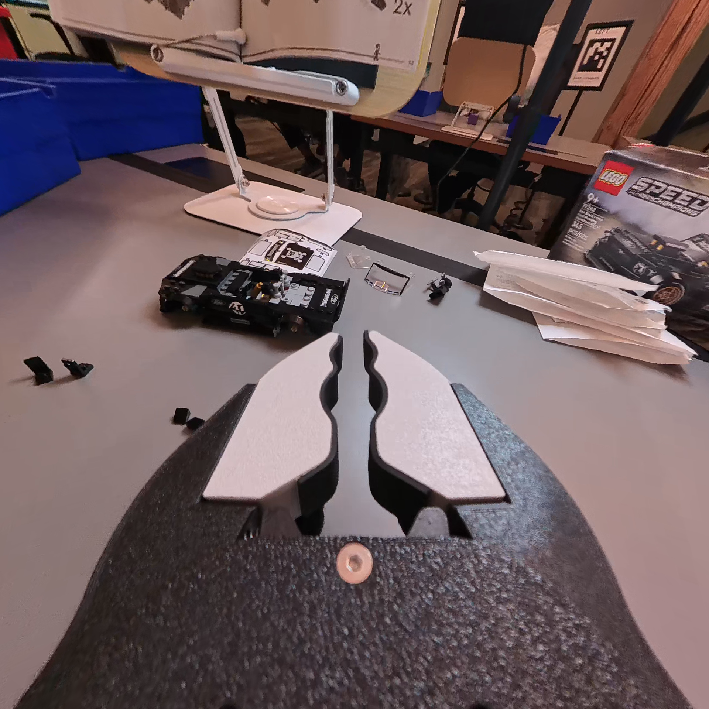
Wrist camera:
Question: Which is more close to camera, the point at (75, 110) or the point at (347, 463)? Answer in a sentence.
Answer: The point at (347, 463) is nearer.

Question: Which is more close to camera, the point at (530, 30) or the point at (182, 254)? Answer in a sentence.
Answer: The point at (182, 254) is nearer.

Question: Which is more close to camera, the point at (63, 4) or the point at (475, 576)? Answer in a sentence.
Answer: The point at (475, 576) is nearer.

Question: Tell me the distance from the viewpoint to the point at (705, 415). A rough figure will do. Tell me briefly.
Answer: Looks like 26 cm.

